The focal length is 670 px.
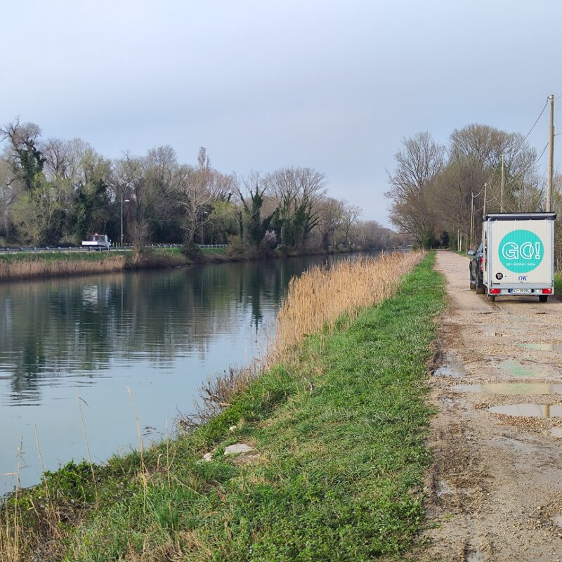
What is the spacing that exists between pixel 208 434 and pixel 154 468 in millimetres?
964

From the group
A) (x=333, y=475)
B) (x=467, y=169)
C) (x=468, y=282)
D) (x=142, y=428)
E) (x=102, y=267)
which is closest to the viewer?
(x=333, y=475)

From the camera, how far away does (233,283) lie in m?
44.9

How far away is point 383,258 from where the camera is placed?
30.0 m

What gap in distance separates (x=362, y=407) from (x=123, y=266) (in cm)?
5047

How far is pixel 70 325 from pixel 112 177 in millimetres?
53688

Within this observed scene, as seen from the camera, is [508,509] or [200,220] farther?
[200,220]

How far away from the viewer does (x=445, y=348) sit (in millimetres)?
11422

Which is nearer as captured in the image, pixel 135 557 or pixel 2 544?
pixel 135 557

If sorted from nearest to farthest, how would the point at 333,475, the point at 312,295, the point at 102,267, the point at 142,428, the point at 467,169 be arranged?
1. the point at 333,475
2. the point at 142,428
3. the point at 312,295
4. the point at 102,267
5. the point at 467,169

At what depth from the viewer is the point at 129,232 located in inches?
2852

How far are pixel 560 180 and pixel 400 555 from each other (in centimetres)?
3047

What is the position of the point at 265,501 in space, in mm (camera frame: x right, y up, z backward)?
(-117, -1640, -5000)

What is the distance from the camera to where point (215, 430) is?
330 inches

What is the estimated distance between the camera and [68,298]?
115ft

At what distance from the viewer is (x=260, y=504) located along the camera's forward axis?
498 cm

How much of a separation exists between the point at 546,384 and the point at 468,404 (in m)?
1.71

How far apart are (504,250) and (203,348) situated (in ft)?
29.8

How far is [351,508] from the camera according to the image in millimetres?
4719

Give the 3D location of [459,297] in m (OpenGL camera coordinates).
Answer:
(5.55, -0.51, -20.89)

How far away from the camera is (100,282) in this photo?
45.2 m

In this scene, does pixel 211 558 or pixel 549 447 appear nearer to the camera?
pixel 211 558

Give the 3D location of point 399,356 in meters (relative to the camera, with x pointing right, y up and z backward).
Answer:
(1.83, -1.17, -10.42)
